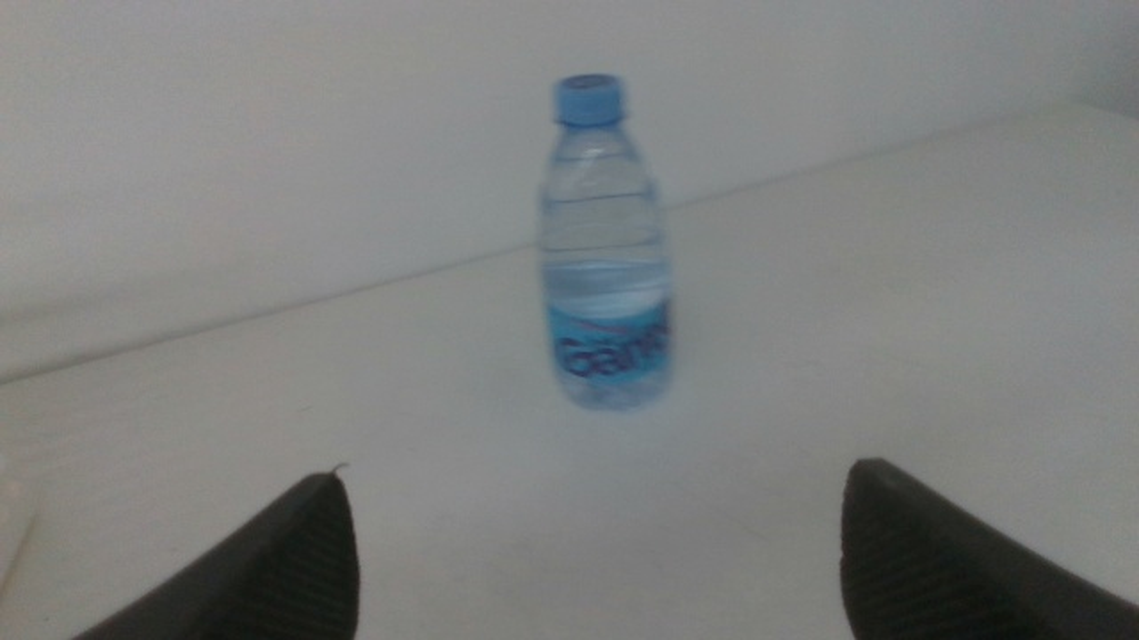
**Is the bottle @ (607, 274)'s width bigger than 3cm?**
Yep.

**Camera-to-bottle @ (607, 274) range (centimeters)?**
37.3cm.

